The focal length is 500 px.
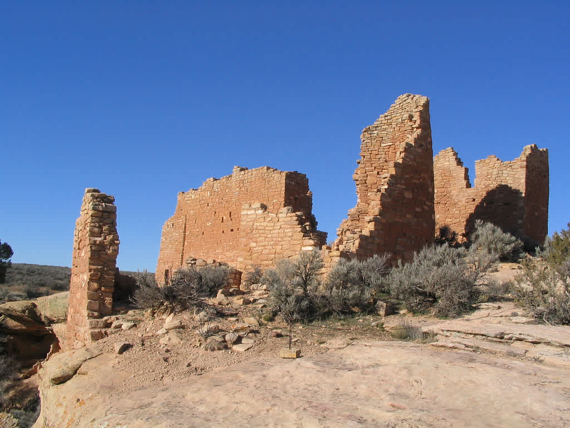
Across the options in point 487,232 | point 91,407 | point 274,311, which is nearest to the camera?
point 91,407

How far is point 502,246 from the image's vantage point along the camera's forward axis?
13688 mm

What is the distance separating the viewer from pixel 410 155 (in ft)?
39.9

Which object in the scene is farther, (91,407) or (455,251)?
(455,251)

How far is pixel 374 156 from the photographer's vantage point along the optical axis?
1295 cm

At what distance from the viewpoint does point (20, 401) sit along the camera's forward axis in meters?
12.2

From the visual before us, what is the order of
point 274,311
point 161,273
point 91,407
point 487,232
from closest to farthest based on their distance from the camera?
point 91,407, point 274,311, point 487,232, point 161,273

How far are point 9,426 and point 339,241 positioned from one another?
315 inches

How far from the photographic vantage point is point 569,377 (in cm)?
482

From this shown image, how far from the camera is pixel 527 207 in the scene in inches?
647

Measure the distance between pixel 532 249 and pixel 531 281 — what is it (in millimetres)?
8117

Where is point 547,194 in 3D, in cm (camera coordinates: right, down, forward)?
(928, -68, 1769)

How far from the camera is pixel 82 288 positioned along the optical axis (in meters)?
9.16

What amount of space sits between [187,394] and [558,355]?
4027 millimetres

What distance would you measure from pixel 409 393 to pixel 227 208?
47.4ft

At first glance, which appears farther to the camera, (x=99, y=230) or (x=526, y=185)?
(x=526, y=185)

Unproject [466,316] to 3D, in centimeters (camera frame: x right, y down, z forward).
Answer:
(277, 156, 761)

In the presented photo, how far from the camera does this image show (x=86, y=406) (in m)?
5.69

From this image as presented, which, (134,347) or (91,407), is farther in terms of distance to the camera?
(134,347)

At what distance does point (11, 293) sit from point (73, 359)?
805 inches

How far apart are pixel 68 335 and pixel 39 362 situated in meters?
5.48

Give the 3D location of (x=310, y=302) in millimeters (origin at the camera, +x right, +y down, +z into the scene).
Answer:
(435, 1493, 8406)

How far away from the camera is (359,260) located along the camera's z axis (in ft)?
33.6
